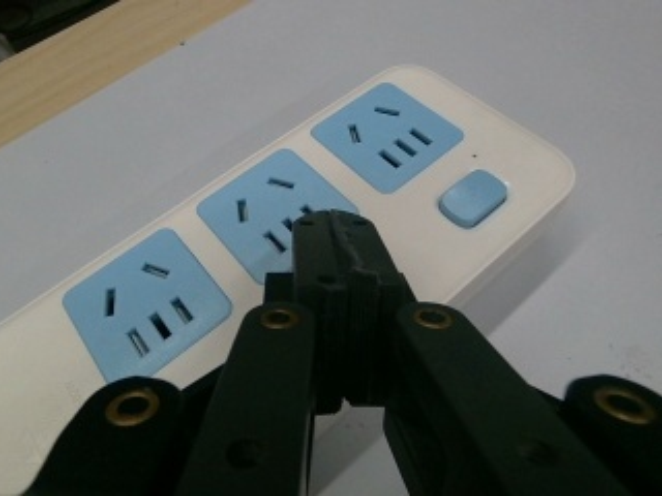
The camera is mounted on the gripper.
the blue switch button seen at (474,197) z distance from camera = 12.3 centimeters
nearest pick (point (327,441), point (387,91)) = point (327,441)
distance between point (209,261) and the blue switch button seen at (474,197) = 7.2 centimeters
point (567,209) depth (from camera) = 15.8 centimeters
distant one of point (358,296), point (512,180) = point (512,180)
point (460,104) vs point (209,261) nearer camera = point (209,261)
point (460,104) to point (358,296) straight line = 9.1 centimeters
